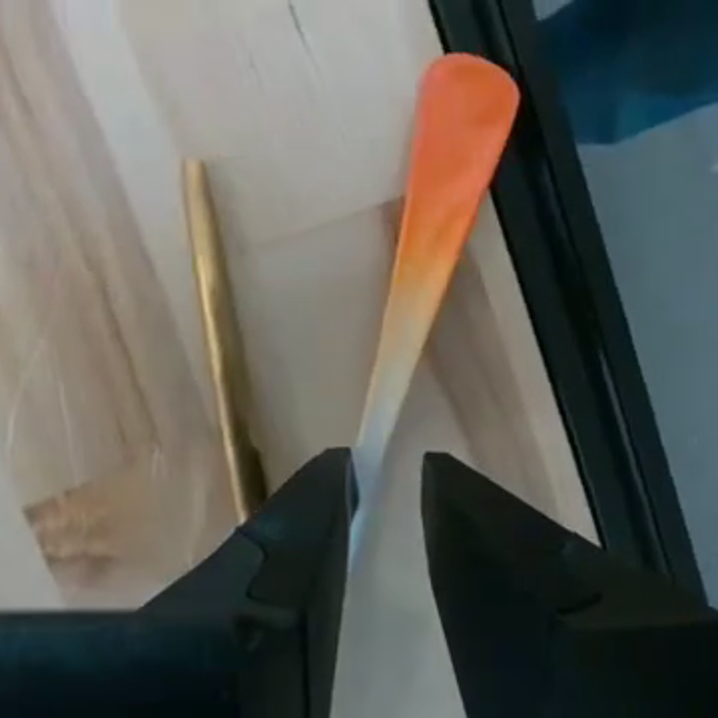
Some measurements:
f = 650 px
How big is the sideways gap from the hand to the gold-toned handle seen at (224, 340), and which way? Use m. 0.027 m left
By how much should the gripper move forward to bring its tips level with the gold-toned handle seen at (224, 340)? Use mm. 8 mm
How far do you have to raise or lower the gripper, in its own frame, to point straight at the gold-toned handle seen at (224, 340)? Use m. 0.022 m up
